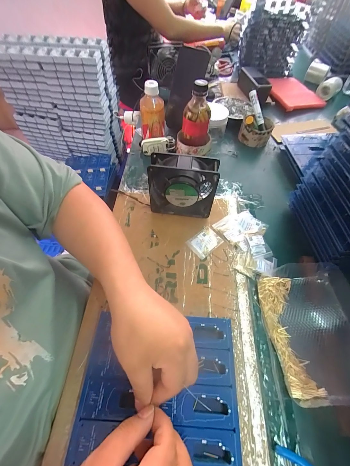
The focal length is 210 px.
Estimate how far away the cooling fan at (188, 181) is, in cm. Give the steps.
Endpoints: (147, 181), (219, 181)
Actual span ≈ 13.5 cm
Span in the image = 219 - 147 = 72 px
Depth = focal length · actual span / span in the image = 210 · 13.5 / 72 = 39.4 cm
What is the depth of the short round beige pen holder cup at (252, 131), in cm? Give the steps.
Endpoints: (264, 117), (253, 148)
Actual span ≈ 9.2 cm
Span in the image = √((264 - 253)² + (148 - 117)²) = 33 px
Depth = focal length · actual span / span in the image = 210 · 9.2 / 33 = 58.5 cm
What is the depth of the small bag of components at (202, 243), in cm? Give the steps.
Endpoints: (193, 252), (215, 232)
Actual span ≈ 5.7 cm
Span in the image = √((215 - 193)² + (252 - 232)²) = 30 px
Depth = focal length · actual span / span in the image = 210 · 5.7 / 30 = 39.9 cm
